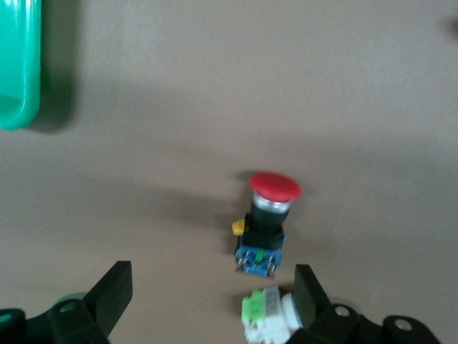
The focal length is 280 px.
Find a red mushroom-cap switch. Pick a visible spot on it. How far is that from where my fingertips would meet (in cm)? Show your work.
Where the fingertips would meet: pixel (213, 280), depth ≈ 16.4 cm
Red mushroom-cap switch: pixel (274, 186), depth ≈ 19.9 cm
Ahead = object depth - fingertip depth = 19.9 - 16.4 = 3.5 cm
Right of the fingertips ≈ 4.1 cm
Down from the fingertips ≈ -5.4 cm
Total distance = √(ahead² + right² + down²) = √(3.5² + 4.1² + (-5.4)²) = 7.6 cm
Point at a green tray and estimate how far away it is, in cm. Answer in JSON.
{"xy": [11, 96], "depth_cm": 21.4}
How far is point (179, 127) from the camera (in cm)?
21.7
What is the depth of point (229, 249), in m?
0.25
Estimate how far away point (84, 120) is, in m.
0.22
